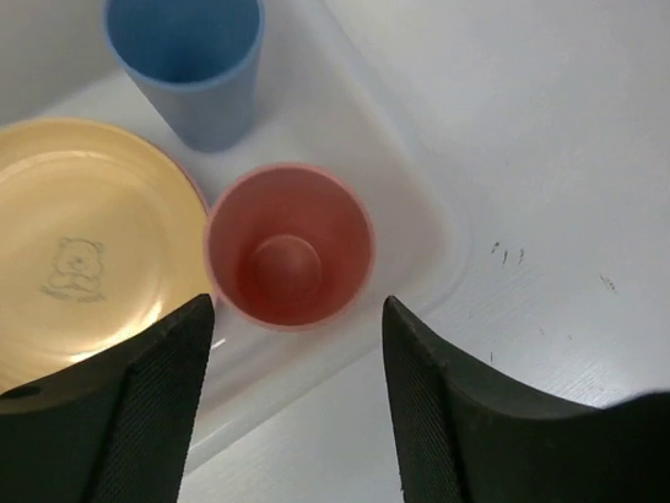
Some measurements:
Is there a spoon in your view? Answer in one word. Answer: No
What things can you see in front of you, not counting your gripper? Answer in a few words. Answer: Two cups, a plate, a white tray
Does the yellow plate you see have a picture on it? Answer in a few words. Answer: Yes, a bear drawing
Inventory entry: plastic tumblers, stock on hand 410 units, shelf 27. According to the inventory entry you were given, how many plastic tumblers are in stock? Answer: There are 410 units of plastic tumblers in stock.
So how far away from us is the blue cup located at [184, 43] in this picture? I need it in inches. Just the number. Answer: 12.2
